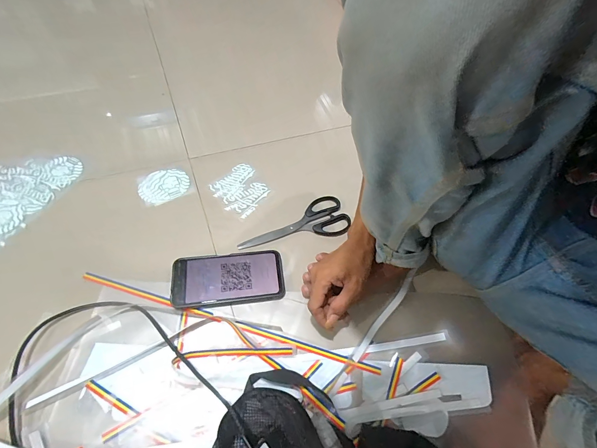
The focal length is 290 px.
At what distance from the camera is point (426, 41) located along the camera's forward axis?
0.12 m

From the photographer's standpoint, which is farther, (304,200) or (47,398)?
(304,200)

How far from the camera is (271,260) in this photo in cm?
48.0

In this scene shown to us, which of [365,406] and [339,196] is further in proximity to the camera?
[339,196]

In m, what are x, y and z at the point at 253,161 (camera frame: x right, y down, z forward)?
(-0.091, -0.127, 0.600)

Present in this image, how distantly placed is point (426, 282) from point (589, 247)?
0.836 ft

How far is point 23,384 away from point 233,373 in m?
0.26

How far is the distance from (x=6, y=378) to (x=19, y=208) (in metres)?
0.28

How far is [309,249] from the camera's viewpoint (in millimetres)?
511

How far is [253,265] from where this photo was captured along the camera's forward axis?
0.48 metres

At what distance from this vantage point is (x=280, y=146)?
62.9cm

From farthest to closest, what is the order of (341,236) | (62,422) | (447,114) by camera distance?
(341,236), (62,422), (447,114)

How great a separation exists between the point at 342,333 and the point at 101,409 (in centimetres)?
33.0

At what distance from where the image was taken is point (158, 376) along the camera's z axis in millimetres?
397

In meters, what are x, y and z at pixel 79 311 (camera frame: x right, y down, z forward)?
(-0.322, 0.129, 0.435)

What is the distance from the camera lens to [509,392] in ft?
1.23

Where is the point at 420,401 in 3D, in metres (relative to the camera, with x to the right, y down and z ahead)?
(0.164, 0.240, 0.395)

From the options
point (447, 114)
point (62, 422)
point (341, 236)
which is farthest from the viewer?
point (341, 236)

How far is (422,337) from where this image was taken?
42.8 cm

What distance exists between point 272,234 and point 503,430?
1.373ft

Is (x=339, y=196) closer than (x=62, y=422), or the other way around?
(x=62, y=422)

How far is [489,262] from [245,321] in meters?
0.33

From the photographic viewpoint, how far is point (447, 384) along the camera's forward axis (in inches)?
15.52
